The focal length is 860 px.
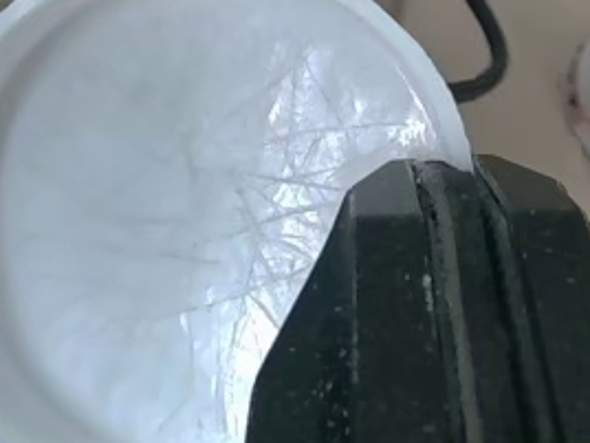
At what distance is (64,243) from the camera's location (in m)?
0.114

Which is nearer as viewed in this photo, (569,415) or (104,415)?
(569,415)

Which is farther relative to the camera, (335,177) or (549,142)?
(549,142)

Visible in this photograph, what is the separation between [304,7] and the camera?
10.7cm

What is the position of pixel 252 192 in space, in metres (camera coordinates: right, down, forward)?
(-0.005, -0.004, 0.114)

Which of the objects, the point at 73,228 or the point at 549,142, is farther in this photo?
the point at 549,142

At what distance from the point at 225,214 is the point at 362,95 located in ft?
0.078

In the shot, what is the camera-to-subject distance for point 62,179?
0.113 meters

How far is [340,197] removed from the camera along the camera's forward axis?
11.2cm

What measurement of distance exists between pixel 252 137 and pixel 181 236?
16 mm

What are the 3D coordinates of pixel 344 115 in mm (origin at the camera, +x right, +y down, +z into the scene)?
(6, -14, 110)

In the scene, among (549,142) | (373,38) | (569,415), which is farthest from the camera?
(549,142)

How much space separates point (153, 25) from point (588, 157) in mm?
252

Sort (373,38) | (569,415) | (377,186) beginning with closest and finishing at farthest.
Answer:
(569,415), (377,186), (373,38)

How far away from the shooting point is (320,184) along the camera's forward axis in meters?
0.112

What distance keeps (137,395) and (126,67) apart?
4.1 cm

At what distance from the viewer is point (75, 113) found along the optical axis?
0.112 meters

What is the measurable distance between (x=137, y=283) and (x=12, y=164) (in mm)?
22

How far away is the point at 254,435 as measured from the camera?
63 mm

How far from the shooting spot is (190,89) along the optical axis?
0.367 ft

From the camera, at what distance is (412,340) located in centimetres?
6.4

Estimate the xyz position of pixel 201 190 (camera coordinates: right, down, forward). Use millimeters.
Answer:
(-12, -4, 115)
